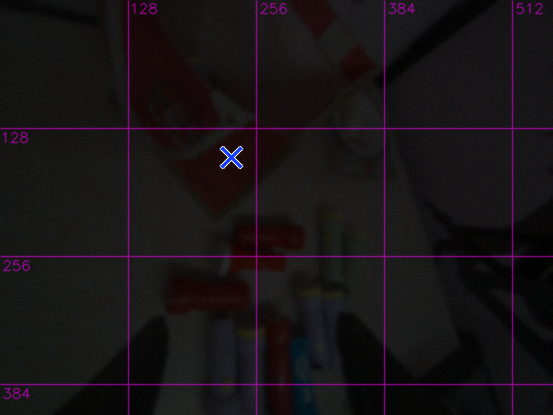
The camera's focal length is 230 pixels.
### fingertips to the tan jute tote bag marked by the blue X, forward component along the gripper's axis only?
18.6 cm

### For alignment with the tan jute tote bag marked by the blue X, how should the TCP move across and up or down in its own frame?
left by 2.1 cm / up by 1.0 cm

